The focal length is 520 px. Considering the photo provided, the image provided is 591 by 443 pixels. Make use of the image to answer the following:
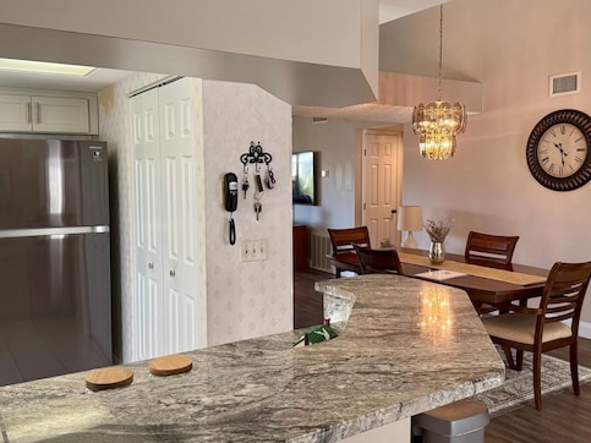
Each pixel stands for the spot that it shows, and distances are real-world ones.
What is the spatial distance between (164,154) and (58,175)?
2.93 feet

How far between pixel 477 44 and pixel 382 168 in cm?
255

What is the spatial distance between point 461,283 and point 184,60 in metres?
3.05

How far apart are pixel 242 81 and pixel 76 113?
3.24m

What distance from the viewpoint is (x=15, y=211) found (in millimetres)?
3328

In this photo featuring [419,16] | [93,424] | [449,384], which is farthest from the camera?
[419,16]

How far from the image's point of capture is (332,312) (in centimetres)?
218

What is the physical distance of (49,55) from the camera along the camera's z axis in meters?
0.95

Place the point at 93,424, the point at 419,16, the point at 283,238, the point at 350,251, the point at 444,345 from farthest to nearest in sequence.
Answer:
the point at 419,16
the point at 350,251
the point at 283,238
the point at 444,345
the point at 93,424

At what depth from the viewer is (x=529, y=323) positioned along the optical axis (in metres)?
3.46

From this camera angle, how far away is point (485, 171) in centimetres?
555

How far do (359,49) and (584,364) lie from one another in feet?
12.9

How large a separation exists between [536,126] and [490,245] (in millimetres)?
1300

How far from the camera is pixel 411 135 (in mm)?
6329

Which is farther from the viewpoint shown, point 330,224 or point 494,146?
point 330,224

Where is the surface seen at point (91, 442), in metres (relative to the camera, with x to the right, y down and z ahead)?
(-0.35, 0.38, 0.89)

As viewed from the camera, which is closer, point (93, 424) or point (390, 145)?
point (93, 424)

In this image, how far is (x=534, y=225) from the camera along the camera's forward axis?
510 cm

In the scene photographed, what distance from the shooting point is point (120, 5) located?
836mm

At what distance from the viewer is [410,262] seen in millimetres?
4535

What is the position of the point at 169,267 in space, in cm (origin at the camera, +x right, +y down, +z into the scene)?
(-75, 27, 308)

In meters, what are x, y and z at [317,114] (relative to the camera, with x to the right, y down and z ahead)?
(0.23, -1.11, 5.39)
